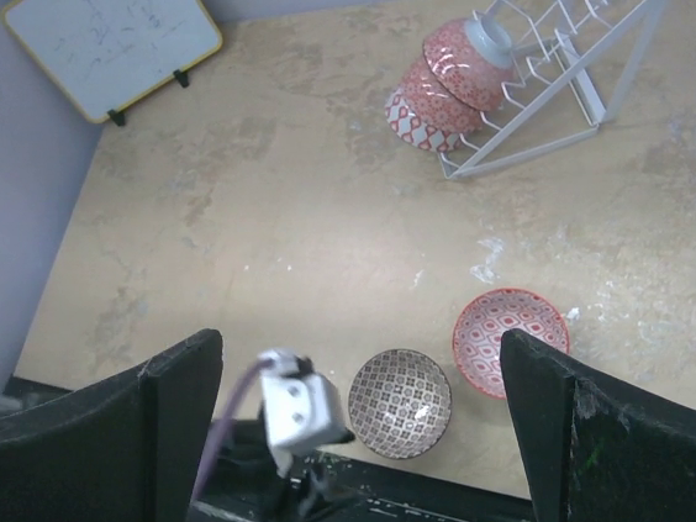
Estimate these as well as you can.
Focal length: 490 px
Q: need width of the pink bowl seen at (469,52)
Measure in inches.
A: Approximately 3.3 inches
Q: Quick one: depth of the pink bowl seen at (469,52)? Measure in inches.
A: Approximately 19.8 inches
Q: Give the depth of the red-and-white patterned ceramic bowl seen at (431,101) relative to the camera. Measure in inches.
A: Approximately 21.7 inches
